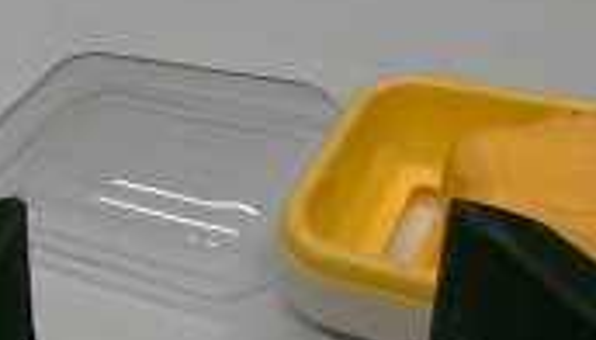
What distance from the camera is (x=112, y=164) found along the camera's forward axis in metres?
0.293

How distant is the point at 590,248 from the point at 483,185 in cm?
3.1

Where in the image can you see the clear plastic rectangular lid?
[164,175]

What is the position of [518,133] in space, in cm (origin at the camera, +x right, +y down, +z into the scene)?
(5.9, -0.9, 22.1)

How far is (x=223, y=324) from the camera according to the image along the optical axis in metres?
0.230

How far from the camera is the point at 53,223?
0.269 meters

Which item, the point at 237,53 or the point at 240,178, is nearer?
the point at 240,178

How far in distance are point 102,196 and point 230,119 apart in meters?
0.064

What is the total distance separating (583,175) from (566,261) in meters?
0.126

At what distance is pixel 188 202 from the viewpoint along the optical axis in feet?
0.900

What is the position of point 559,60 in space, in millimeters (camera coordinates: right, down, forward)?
(104, -43, 331)

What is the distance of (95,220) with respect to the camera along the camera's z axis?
269 mm

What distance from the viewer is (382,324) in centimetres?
20.5

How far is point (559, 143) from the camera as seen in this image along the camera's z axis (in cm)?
21.6

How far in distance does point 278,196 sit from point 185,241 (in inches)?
1.51

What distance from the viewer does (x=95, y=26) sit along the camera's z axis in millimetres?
384

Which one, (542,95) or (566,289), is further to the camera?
(542,95)

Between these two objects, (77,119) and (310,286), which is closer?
(310,286)
